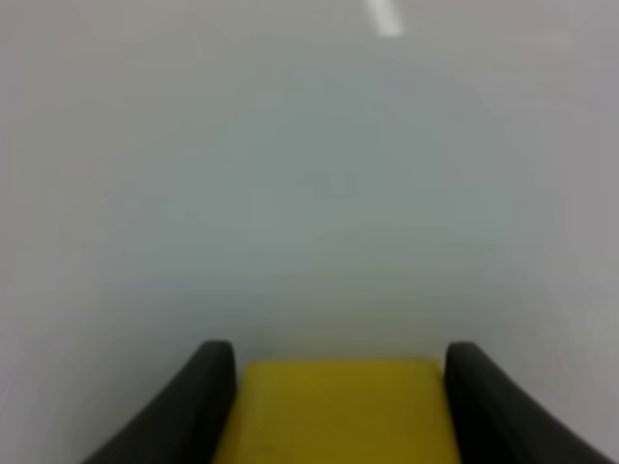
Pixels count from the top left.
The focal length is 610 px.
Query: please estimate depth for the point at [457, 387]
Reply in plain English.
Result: From where the picture was taken, the point at [457, 387] is about 4.2 in away.
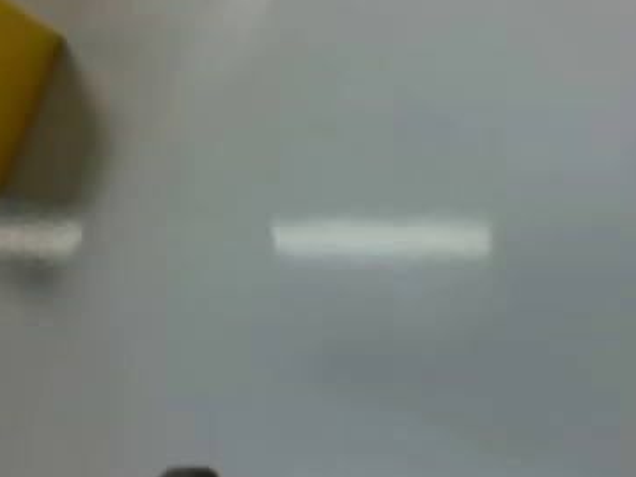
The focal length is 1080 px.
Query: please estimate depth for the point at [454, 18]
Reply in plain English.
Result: From where the picture was taken, the point at [454, 18] is about 10.1 in away.
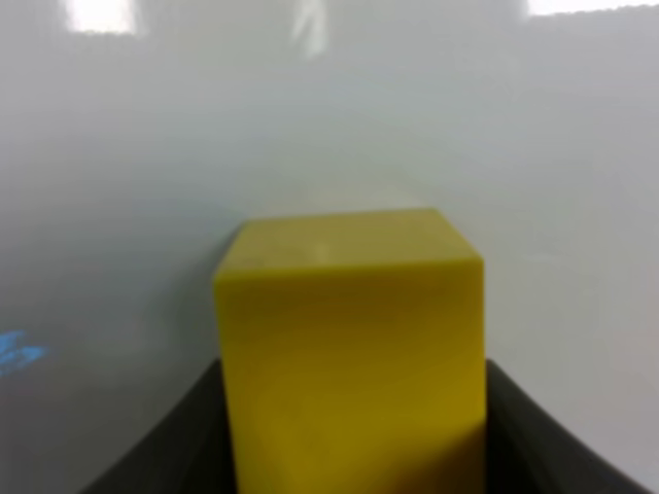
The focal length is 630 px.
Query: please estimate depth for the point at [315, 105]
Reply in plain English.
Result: From where the picture was taken, the point at [315, 105] is about 5.6 in away.
